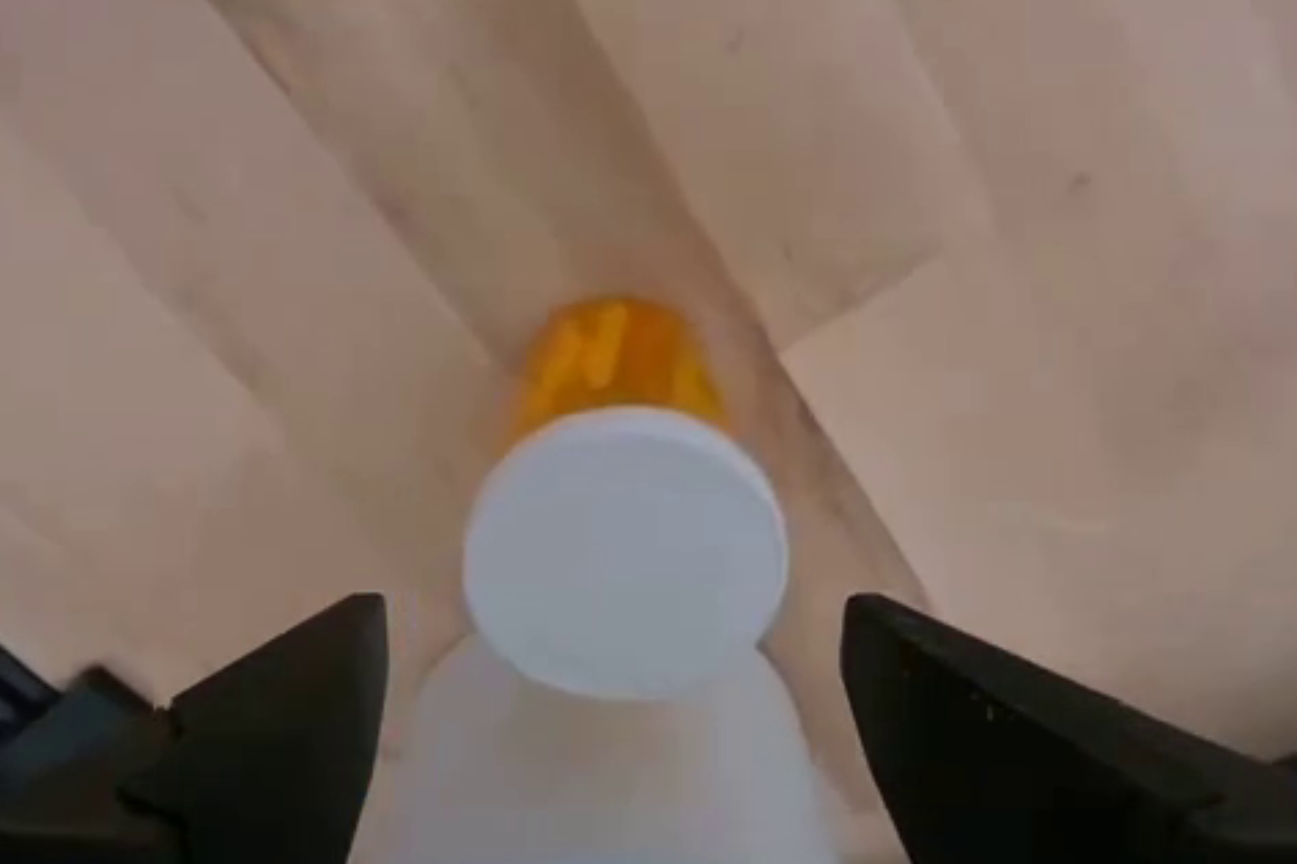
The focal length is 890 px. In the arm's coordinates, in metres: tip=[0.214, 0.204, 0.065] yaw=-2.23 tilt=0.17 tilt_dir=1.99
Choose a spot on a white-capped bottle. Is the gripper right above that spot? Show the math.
White-capped bottle: pixel (626, 547)
Going straight down, the gripper lands at: (628, 591)
Offset right in the picture ~ -0.001 m
Offset up in the picture ~ 0.007 m
Picture right, in the arm's axes = (cos(yaw), sin(yaw)) = (cos(-2.23), sin(-2.23)) = (-0.612, -0.790)
Picture up, in the arm's axes = (-sin(yaw), cos(yaw)) = (0.790, -0.612)
Move = offset right * picture right + offset up * picture up = -0.001 * (-0.612, -0.790) + 0.007 * (0.790, -0.612) = (0.006, -0.003) m
Goal = tip + move = (0.214, 0.204) + (0.006, -0.003) = (0.220, 0.201) m
Distance to move = sqrt(0.006**2 + (-0.003)**2) = 0.007 m
Lined up (within 0.02 m)? 0.007 < 0.02, so yes
